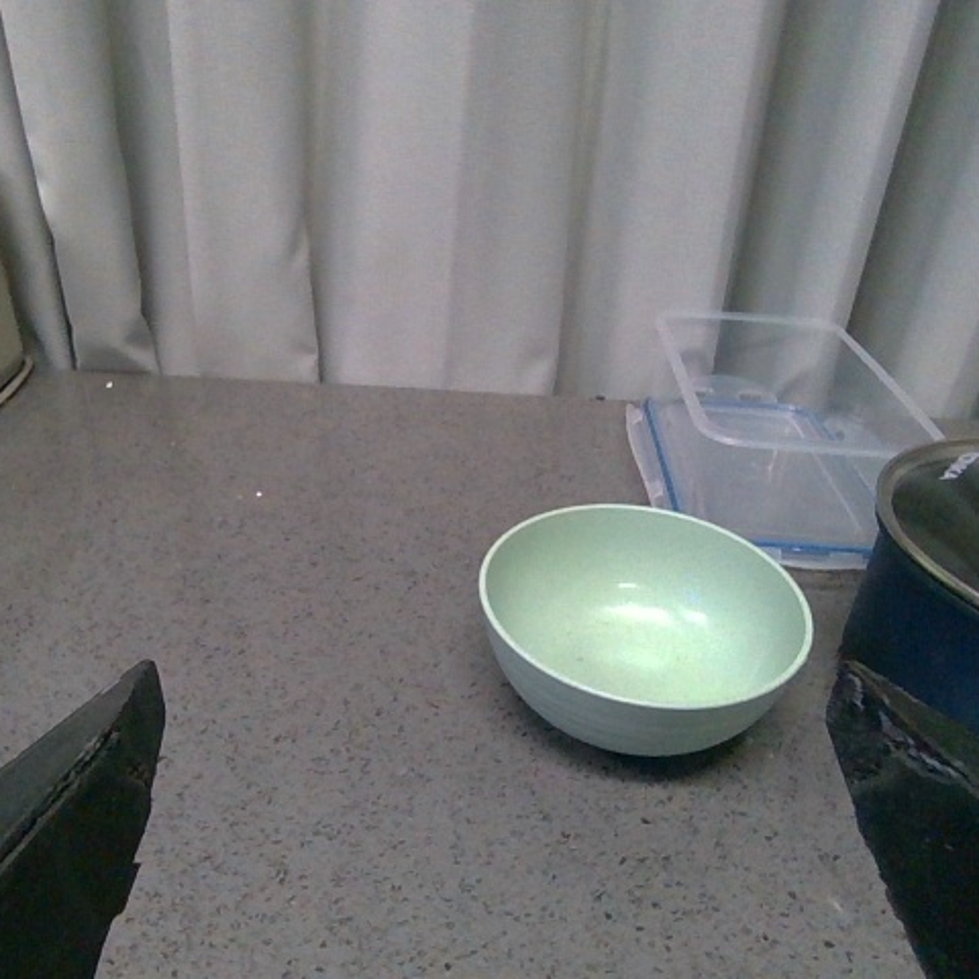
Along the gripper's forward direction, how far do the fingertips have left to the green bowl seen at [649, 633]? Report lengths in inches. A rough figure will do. Still 9 in.
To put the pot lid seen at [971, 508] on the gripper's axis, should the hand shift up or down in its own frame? You'd move down.
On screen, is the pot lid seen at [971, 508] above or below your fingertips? In the picture, the pot lid seen at [971, 508] is above the fingertips.
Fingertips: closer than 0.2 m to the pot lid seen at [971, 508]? no
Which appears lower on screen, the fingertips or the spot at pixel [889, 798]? The spot at pixel [889, 798] is lower in the picture.
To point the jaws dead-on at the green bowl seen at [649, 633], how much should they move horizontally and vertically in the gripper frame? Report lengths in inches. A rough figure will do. Go 4 in right and 7 in down.
